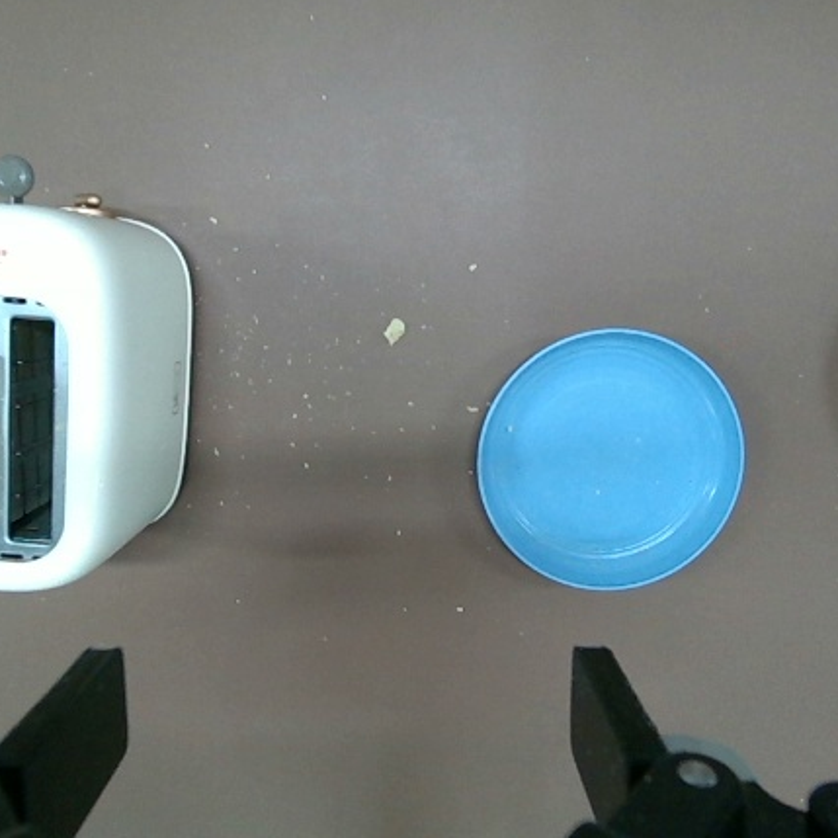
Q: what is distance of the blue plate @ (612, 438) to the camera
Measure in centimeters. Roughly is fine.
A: 58 centimeters
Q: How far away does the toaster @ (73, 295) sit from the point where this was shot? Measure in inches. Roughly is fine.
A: 16 inches
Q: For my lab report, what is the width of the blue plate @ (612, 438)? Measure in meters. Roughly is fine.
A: 0.20 meters
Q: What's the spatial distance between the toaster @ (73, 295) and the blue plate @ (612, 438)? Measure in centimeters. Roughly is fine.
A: 39 centimeters
